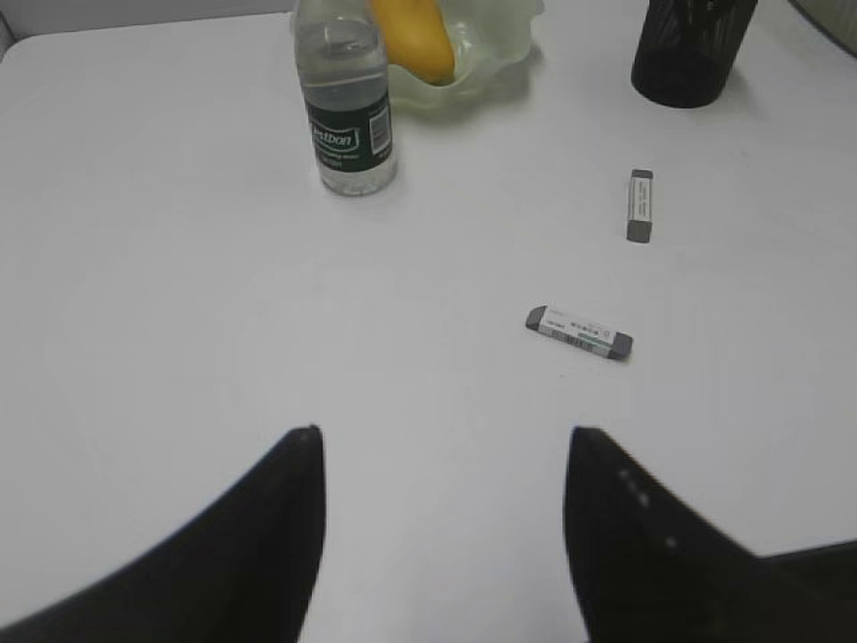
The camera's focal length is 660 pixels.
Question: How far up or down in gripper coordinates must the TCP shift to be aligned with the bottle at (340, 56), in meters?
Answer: up by 0.068 m

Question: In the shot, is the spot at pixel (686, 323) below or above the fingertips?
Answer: above

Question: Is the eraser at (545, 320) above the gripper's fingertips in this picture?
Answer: yes

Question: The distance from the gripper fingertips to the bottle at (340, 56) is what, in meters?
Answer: 0.351 m

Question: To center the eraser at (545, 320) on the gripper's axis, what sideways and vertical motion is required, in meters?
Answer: right by 0.068 m, then down by 0.084 m

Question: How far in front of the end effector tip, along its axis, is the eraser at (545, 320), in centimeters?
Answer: 27.8 cm

